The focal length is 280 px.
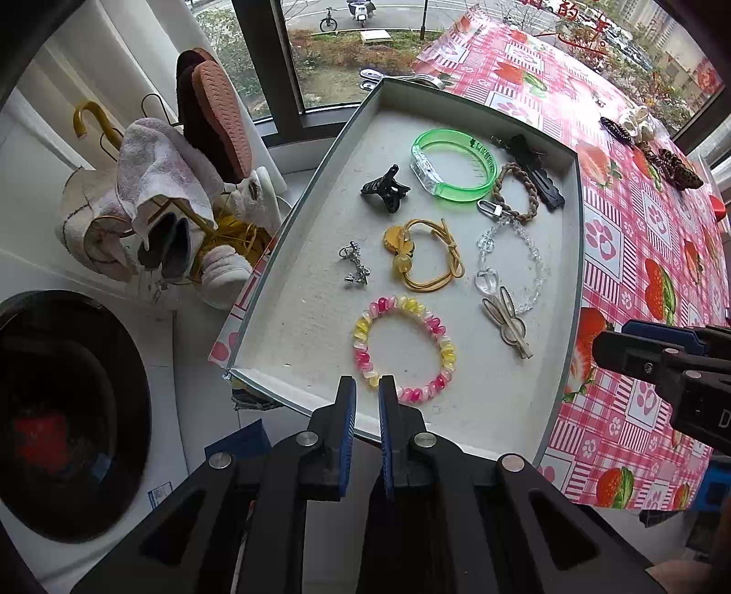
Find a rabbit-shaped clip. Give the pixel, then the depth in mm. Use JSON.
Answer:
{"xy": [510, 322], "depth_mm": 187}

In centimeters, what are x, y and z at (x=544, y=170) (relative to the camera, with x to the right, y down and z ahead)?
(17.8, -14.3, 21.8)

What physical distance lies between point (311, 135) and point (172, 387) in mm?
860

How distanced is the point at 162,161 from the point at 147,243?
0.117 meters

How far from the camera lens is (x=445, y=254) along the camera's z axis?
0.655ft

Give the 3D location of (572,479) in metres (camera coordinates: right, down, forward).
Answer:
(0.181, 0.148, 0.168)

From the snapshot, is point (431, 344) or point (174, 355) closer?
point (431, 344)

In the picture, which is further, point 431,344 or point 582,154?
point 582,154

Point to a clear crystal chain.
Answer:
(535, 265)

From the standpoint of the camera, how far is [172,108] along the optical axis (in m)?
0.358

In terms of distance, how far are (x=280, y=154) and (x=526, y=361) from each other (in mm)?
881

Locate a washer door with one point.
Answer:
(69,411)

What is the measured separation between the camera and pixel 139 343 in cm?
57.1

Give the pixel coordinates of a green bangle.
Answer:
[462, 194]

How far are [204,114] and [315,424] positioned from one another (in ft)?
1.334

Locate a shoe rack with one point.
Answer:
(93, 107)

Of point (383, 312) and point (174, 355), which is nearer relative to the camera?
point (383, 312)

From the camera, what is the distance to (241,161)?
0.384 m

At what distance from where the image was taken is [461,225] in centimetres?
20.4

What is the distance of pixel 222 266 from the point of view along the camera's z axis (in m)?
0.549

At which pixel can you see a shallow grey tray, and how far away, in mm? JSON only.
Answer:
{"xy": [293, 229], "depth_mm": 178}

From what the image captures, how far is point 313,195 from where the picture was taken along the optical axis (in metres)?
0.187

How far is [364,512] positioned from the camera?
0.663 m
